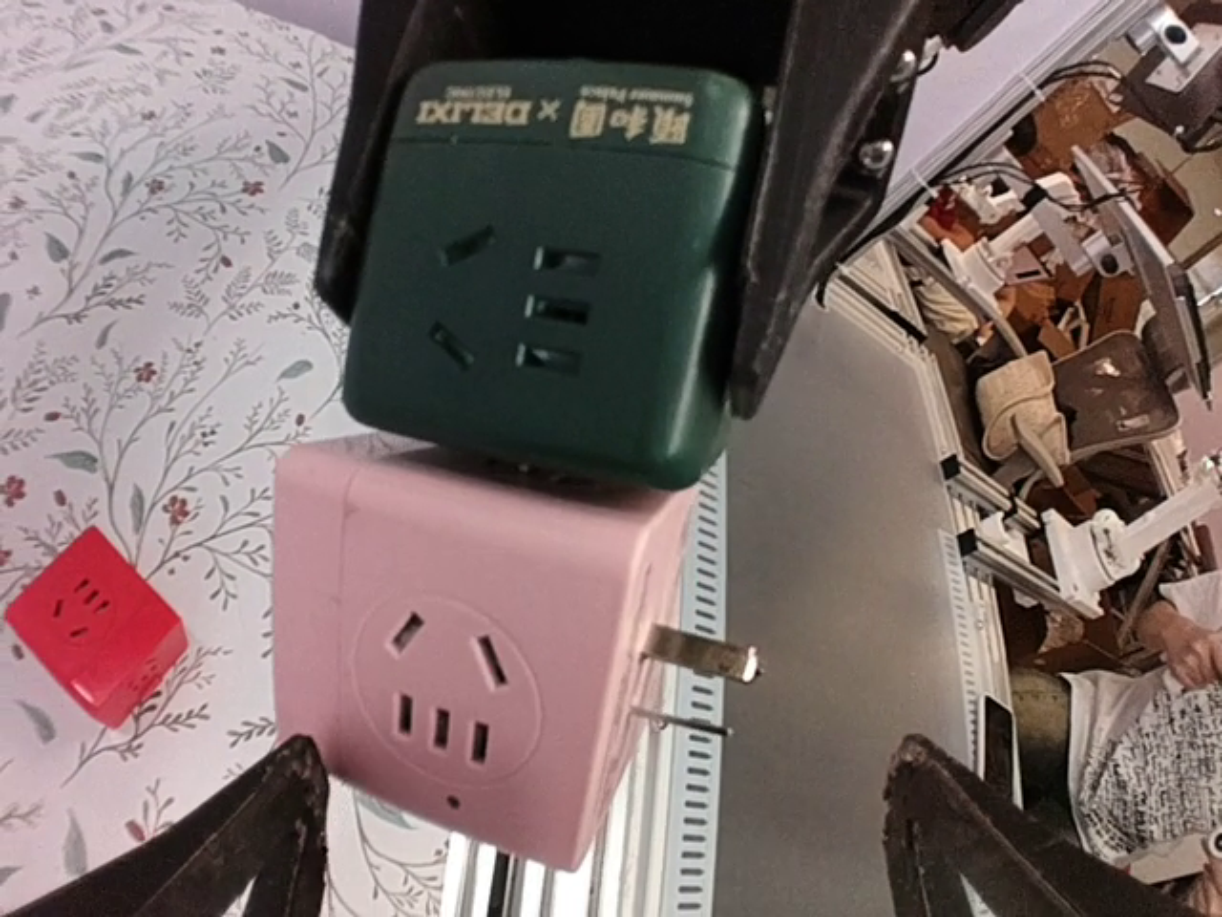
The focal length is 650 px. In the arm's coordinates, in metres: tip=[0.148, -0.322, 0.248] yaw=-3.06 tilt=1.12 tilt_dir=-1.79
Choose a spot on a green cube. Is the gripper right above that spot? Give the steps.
Green cube: pixel (545, 268)
Going straight down, the gripper lands at: (606, 787)
Gap right in the image ≈ -0.035 m
Gap up in the image ≈ 0.056 m
Image right, in the arm's axes = (cos(yaw), sin(yaw)) = (cos(-3.06), sin(-3.06)) = (-0.997, -0.082)
Image up, in the arm's axes = (-sin(yaw), cos(yaw)) = (0.082, -0.997)
Move = gap right × image right + gap up × image up = -0.035 × (-0.997, -0.082) + 0.056 × (0.082, -0.997) = (0.039, -0.053) m
New position = tip + move = (0.148, -0.322) + (0.039, -0.053) = (0.187, -0.375) m
Length of the move = √(0.039² + (-0.053)²) = 0.066 m
Lined up (within 0.02 m)? 0.066 ≥ 0.02, so no
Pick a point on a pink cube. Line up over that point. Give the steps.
Pink cube: pixel (478, 671)
Going straight down, the gripper lands at: (606, 787)
Gap right in the image ≈ -0.025 m
Gap up in the image ≈ 0.013 m
Image right, in the arm's axes = (cos(yaw), sin(yaw)) = (cos(-3.06), sin(-3.06)) = (-0.997, -0.082)
Image up, in the arm's axes = (-sin(yaw), cos(yaw)) = (0.082, -0.997)
Move = gap right × image right + gap up × image up = -0.025 × (-0.997, -0.082) + 0.013 × (0.082, -0.997) = (0.026, -0.011) m
New position = tip + move = (0.148, -0.322) + (0.026, -0.011) = (0.174, -0.333) m
Length of the move = √(0.026² + (-0.011)²) = 0.028 m
Lined up before the move (within 0.02 m)? 0.028 ≥ 0.02, so no
